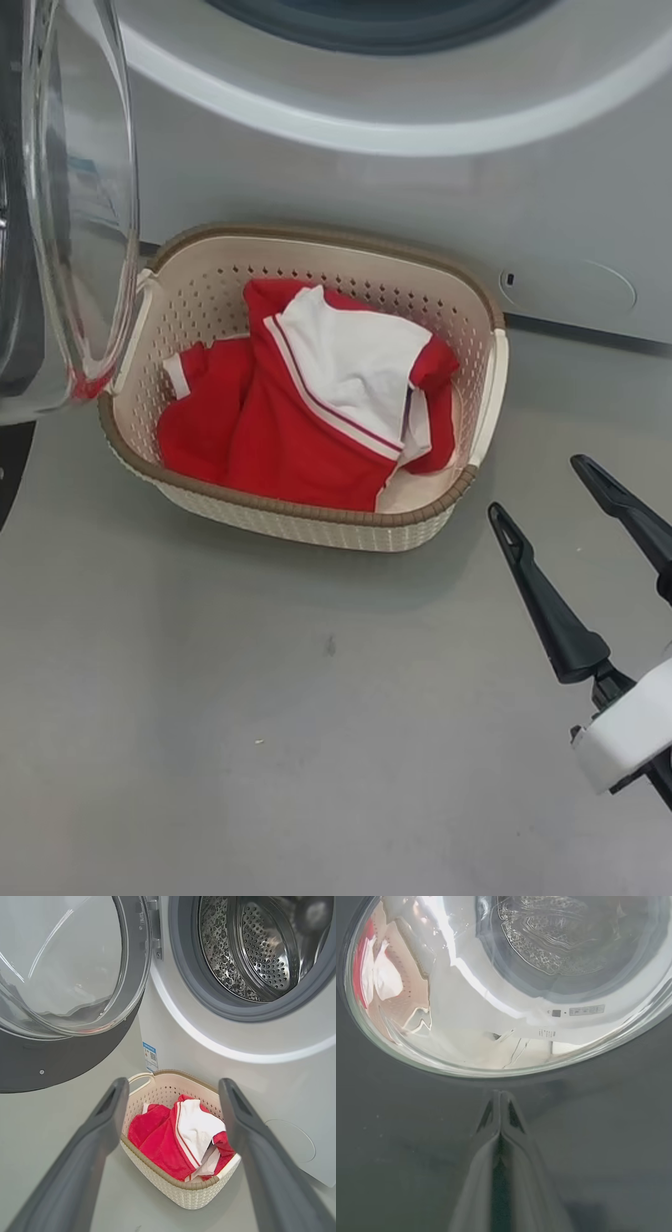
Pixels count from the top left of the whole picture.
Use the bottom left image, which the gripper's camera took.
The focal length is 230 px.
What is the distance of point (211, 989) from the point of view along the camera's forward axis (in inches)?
18.65

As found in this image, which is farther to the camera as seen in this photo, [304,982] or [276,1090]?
[276,1090]

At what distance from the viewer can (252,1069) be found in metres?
0.452

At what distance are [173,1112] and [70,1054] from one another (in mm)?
266

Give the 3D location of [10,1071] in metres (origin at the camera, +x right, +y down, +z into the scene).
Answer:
(-0.209, 0.010, 0.299)

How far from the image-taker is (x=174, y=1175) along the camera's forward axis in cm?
44.2

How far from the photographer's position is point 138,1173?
50.2 cm

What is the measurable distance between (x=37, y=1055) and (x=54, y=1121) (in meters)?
0.384

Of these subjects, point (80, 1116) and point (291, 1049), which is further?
point (80, 1116)

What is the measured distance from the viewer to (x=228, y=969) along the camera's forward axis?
449mm

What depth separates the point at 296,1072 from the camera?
15.52 inches

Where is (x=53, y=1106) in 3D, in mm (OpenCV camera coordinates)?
(-353, 131, 690)

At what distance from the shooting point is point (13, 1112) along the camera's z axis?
670 millimetres

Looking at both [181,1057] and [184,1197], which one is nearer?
[184,1197]

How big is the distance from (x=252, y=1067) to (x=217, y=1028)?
0.109 metres

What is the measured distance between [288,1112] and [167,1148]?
0.249 meters

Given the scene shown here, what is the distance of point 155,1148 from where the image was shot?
47.7 cm

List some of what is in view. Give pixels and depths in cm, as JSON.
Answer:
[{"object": "washing machine", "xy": [332, 1082], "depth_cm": 35.9}]
